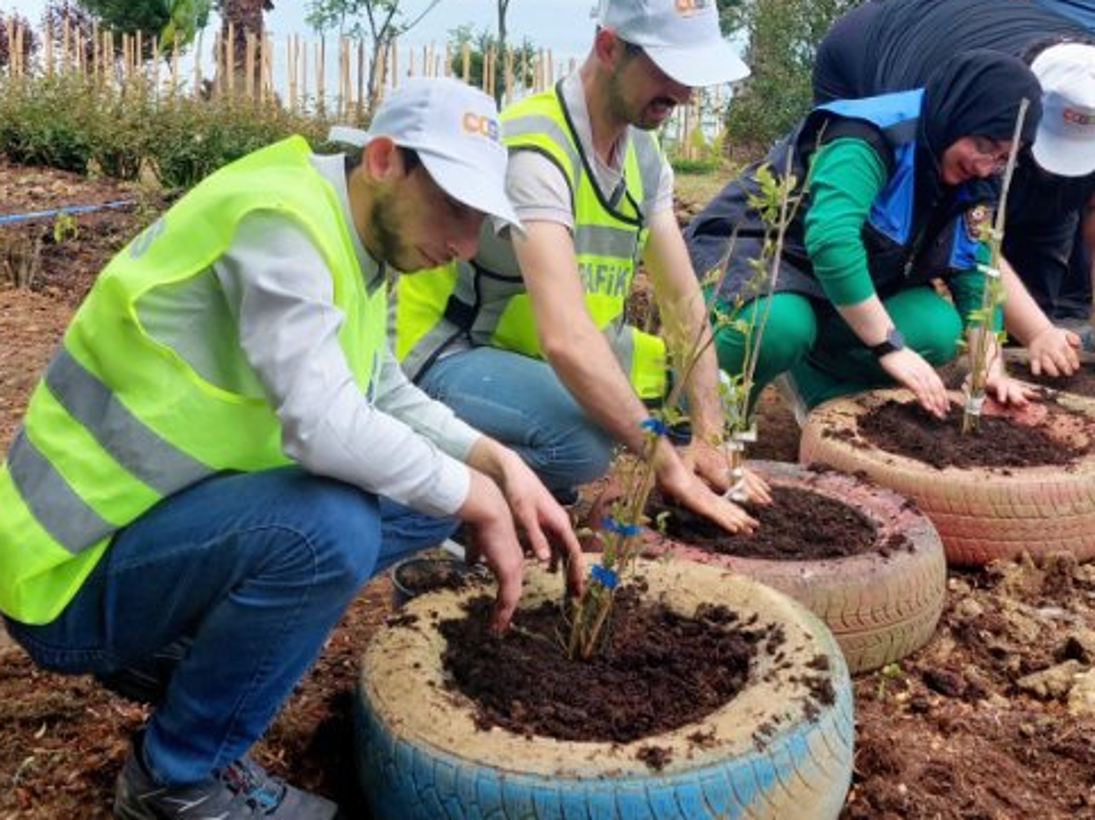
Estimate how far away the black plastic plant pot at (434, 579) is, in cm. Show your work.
Endpoints: (392, 602), (488, 570)
Real size ≈ 19.5 cm
Size in the image = √((488 − 392)² + (602 − 570)²) = 101 px
Focal length ≈ 1260 px
Distance from the camera = focal length × real size / size in the image = 1260 × 19.5 / 101 = 243.3 cm
